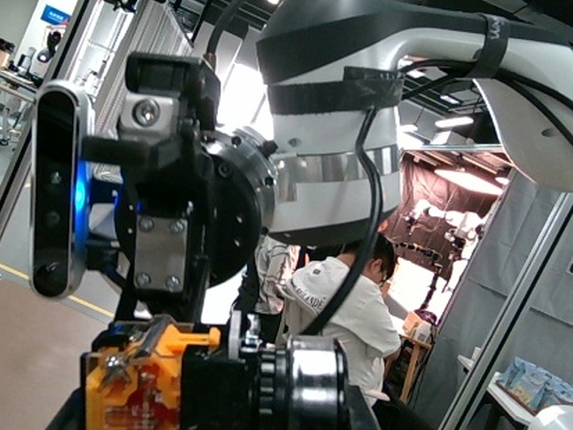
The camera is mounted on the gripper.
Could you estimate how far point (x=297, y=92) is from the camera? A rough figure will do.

around 35 centimeters

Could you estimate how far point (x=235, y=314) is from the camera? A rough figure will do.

around 16 centimeters

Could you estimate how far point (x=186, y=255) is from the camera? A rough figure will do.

around 24 centimeters

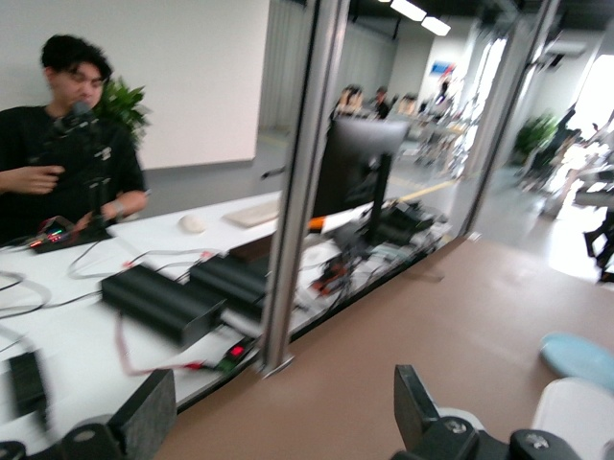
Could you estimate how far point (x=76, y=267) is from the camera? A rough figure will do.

around 87 centimeters

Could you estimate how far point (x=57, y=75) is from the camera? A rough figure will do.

around 107 centimeters

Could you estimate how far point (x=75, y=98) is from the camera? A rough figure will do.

around 110 centimeters

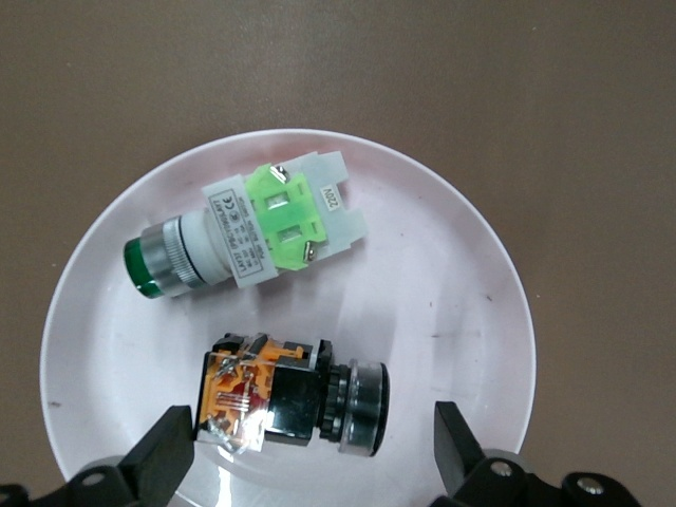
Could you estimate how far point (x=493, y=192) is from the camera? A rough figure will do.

around 17 centimeters

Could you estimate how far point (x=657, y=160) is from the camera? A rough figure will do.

around 17 centimeters

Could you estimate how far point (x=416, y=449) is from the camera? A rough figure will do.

around 18 centimeters

